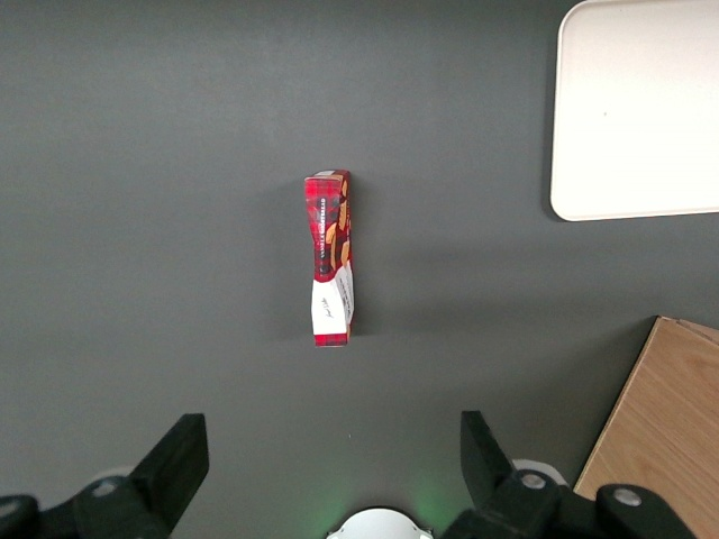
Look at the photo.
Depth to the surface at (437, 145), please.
The surface at (437, 145) lies at roughly 0.572 meters from the camera.

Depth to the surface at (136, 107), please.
The surface at (136, 107) lies at roughly 0.566 meters from the camera.

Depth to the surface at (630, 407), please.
The surface at (630, 407) lies at roughly 0.653 meters from the camera.

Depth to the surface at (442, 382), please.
The surface at (442, 382) lies at roughly 0.678 meters from the camera.

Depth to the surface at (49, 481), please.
The surface at (49, 481) lies at roughly 0.756 meters from the camera.

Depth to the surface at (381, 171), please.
The surface at (381, 171) lies at roughly 0.584 meters from the camera.

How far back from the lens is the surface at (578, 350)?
Along the camera's viewing axis, the surface at (578, 350) is 0.657 meters out.

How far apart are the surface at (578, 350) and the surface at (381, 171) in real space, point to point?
The estimated distance from the surface at (381, 171) to the surface at (578, 350) is 0.400 meters.

